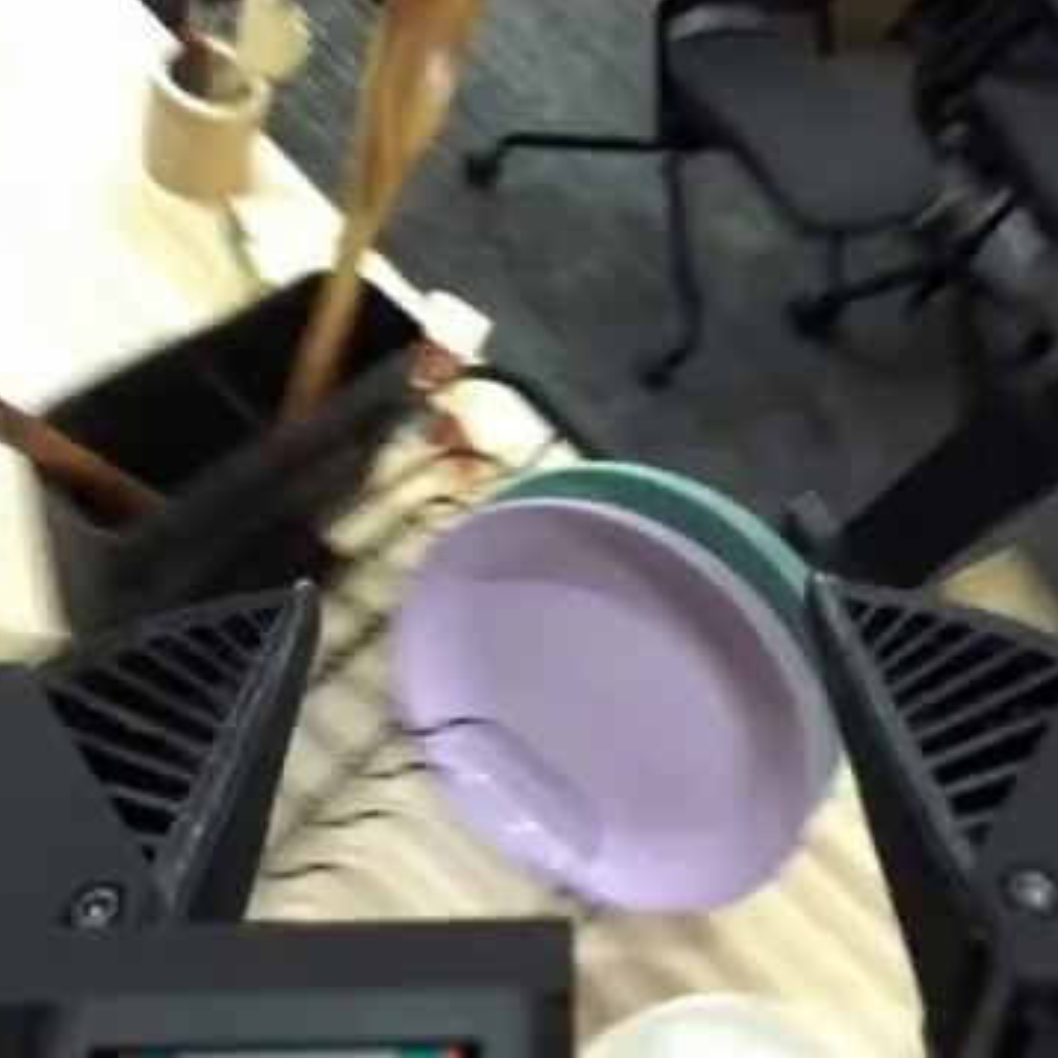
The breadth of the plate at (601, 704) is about 175mm.
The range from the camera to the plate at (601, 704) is 424mm.
